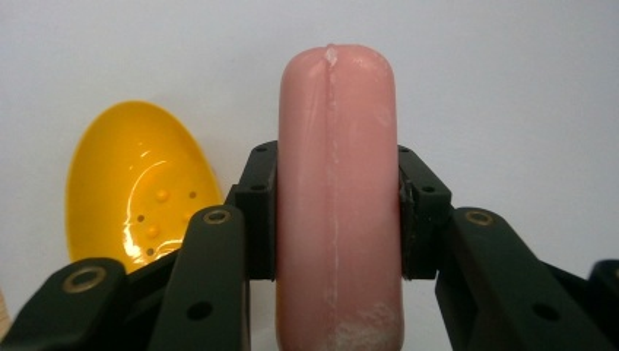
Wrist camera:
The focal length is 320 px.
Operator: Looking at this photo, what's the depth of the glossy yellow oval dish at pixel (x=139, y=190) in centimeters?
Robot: 18 centimetres.
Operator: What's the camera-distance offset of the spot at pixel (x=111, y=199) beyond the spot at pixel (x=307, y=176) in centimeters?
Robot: 9 centimetres.
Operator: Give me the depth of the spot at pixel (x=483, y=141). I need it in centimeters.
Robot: 23 centimetres.
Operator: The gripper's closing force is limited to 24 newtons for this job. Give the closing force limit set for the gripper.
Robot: The closing force limit is 24 newtons.
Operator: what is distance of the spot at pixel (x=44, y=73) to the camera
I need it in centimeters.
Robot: 23 centimetres.
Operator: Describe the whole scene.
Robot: A dark gripper holds a rounded pink bar with a seam running along it and some whitish marks. To its left, a shiny yellow oval dish with small holes and bumps rests on a plain, pale surface.
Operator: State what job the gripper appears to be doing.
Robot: The gripper seems to be moving a pink, soap-like bar, perhaps to or from the yellow dish.
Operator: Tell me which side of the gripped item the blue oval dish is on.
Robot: The dish is yellow; it's on the left.
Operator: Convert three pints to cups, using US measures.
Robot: Three US pints equal six US cups.
